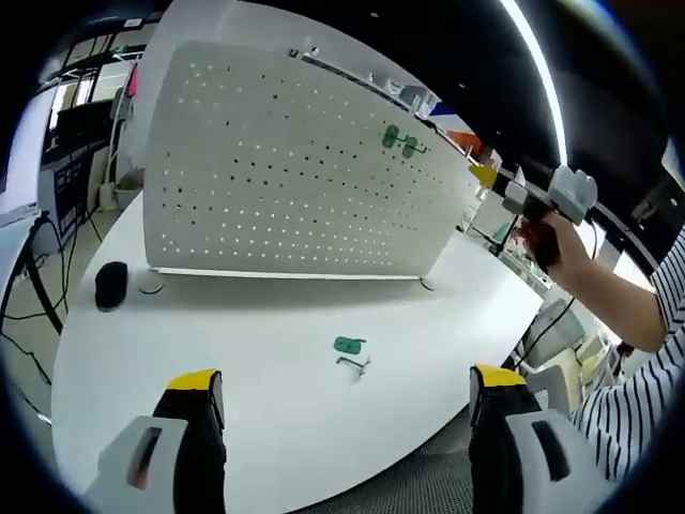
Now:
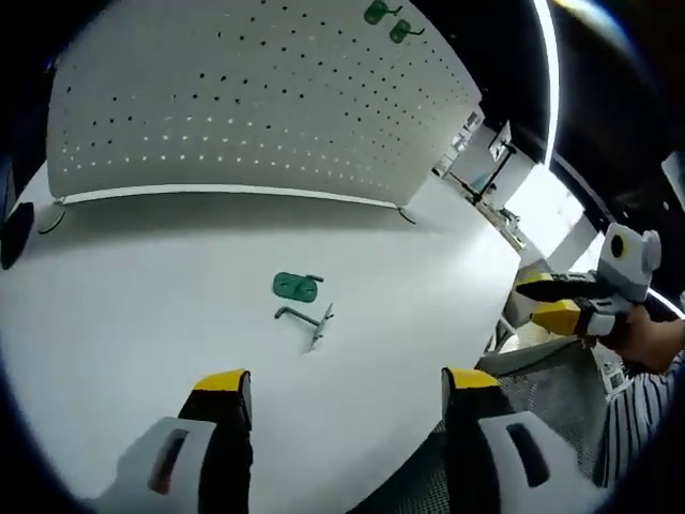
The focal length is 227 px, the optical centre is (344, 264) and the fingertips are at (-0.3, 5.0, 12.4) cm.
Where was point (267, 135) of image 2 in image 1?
[309, 239]
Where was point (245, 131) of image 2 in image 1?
[294, 237]
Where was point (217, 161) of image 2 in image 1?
[275, 258]
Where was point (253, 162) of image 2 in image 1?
[300, 258]
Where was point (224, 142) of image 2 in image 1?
[279, 245]
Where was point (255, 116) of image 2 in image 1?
[300, 227]
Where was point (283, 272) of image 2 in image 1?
[340, 336]
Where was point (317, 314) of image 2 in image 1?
[361, 360]
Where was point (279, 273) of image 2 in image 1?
[338, 337]
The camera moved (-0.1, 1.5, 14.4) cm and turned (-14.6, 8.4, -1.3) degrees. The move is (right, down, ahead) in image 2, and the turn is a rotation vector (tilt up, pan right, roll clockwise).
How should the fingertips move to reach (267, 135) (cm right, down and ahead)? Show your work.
Same point in image 1: (309, 239)
Lens distortion: too large to triangulate
Depth by eye ≈ 24.6 cm
Right of the camera ≈ -10.0 cm
Down from the camera ≈ -16.7 cm
Offset = (right, down, depth) - fingertips = (-10.0, -16.7, 24.6) - (-0.3, 5.0, 12.4) = (-9.7, -21.7, 12.2) cm
Between the fingers? no
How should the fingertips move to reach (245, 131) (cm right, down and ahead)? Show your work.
Same point in image 1: (294, 237)
Lens distortion: too large to triangulate
Depth by eye ≈ 22.5 cm
Right of the camera ≈ -12.2 cm
Down from the camera ≈ -16.5 cm
Offset = (right, down, depth) - fingertips = (-12.2, -16.5, 22.5) - (-0.3, 5.0, 12.4) = (-11.9, -21.5, 10.1) cm
Between the fingers? no
